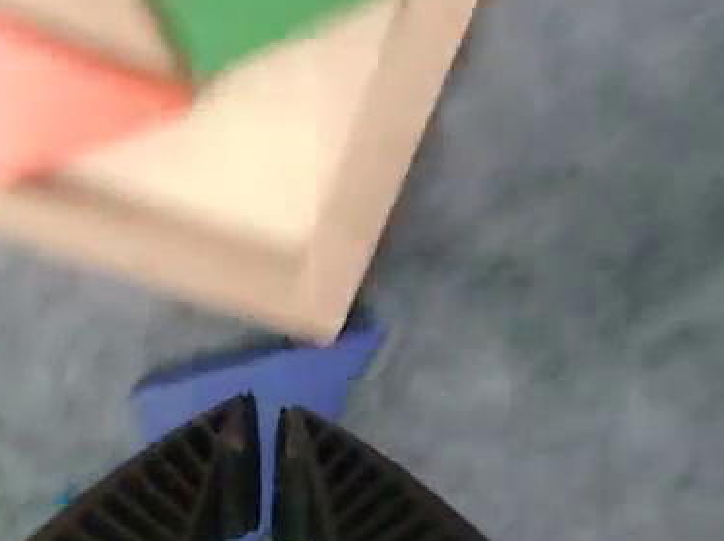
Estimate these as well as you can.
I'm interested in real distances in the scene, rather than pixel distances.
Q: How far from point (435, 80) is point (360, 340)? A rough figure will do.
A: Going straight from point (360, 340) to point (435, 80) covers 5 centimetres.
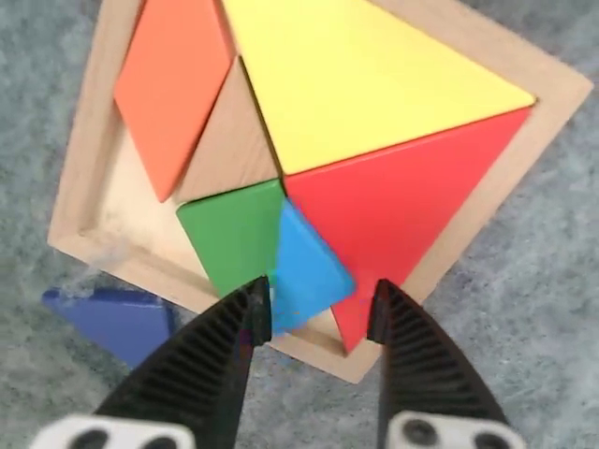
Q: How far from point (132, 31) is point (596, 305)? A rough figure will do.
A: Going straight from point (596, 305) to point (132, 31) covers 19 centimetres.
